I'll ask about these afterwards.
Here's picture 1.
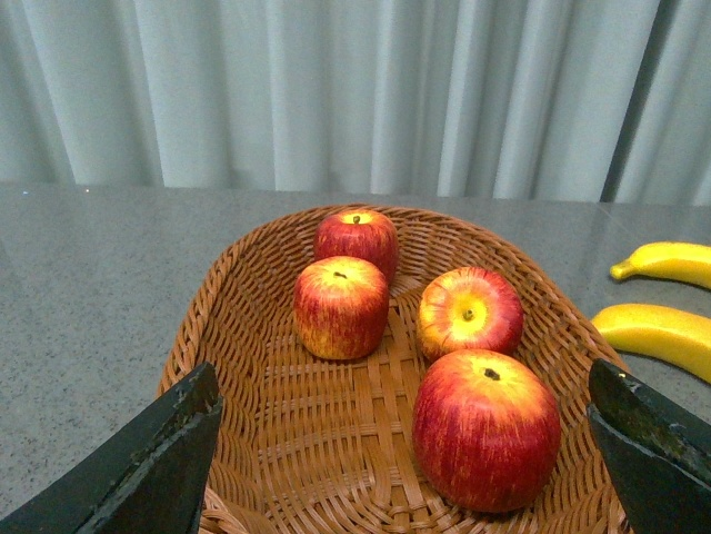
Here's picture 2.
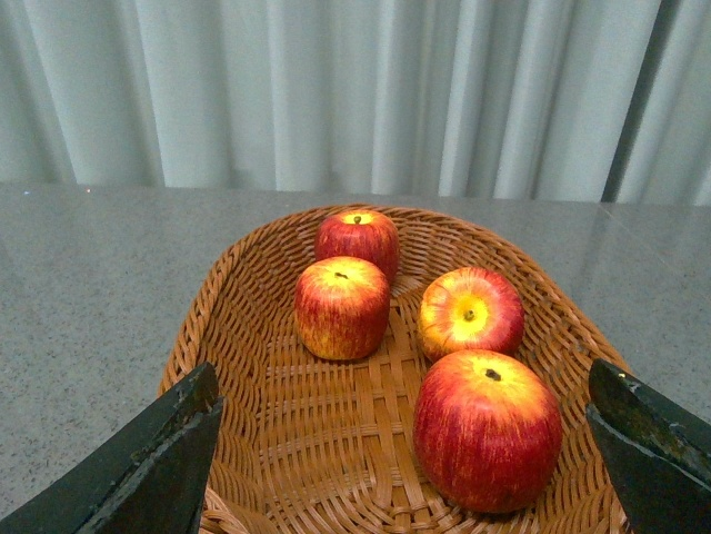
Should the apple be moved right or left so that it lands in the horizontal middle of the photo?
left
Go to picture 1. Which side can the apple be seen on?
right
